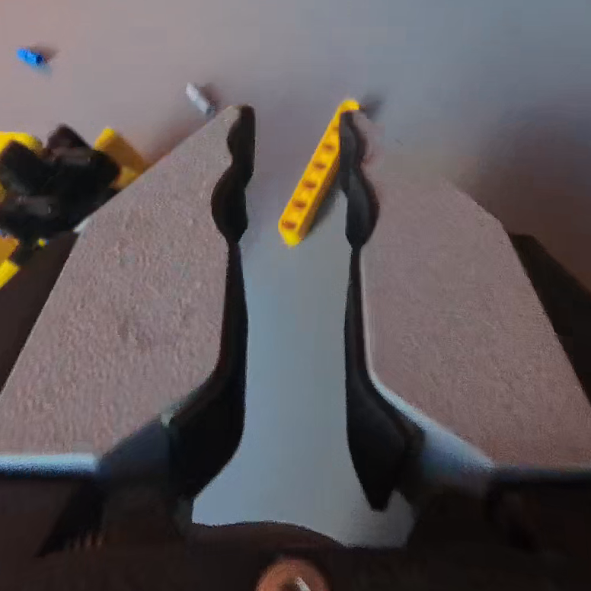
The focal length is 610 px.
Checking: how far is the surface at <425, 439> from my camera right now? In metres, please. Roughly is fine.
0.07 metres

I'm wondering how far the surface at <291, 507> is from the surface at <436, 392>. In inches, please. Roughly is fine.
4 inches

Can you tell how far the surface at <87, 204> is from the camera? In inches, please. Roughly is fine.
7 inches

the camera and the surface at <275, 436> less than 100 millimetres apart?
no

